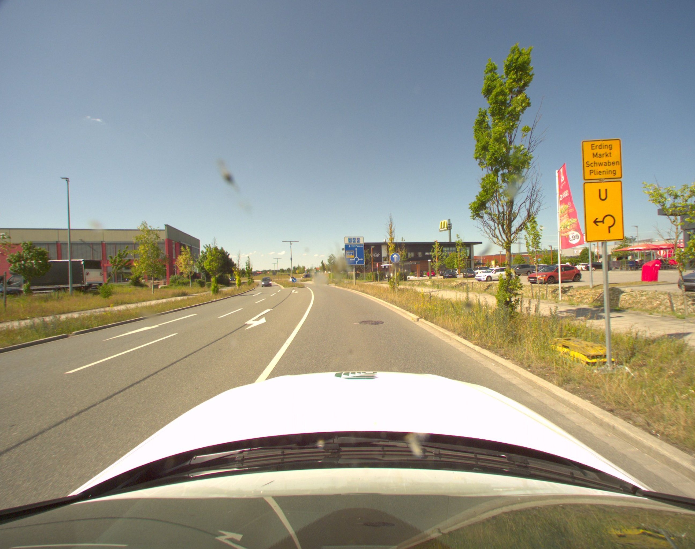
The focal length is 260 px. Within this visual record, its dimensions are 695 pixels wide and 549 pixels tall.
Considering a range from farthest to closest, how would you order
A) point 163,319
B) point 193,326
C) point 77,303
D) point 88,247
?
point 88,247, point 77,303, point 163,319, point 193,326

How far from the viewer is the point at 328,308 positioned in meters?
12.0

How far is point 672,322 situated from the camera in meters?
6.01

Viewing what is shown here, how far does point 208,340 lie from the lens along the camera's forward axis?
254 inches

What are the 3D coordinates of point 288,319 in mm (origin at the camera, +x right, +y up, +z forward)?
(-2251, -1636, 9213)

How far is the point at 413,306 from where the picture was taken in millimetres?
10719

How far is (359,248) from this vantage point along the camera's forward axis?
32.8 metres

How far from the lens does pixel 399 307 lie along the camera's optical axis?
10.7 m

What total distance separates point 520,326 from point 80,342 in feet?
37.6

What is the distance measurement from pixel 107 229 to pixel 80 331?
58.7 metres

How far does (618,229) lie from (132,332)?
1227cm

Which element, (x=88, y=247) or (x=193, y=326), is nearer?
(x=193, y=326)

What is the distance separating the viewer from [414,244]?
73383 millimetres

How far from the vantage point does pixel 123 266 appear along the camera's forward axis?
94.5 ft

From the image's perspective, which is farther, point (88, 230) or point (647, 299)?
point (88, 230)

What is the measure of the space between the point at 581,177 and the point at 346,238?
29037mm

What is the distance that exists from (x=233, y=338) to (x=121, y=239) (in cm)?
6300

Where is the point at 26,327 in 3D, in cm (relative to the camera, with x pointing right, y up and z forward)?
(-1167, -194, 931)

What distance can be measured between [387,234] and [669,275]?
2543 cm

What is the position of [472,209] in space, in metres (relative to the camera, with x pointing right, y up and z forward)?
(2.90, 1.53, 6.29)

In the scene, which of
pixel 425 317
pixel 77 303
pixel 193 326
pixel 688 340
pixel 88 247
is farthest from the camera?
pixel 88 247

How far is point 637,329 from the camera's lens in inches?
197

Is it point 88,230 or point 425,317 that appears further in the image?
point 88,230
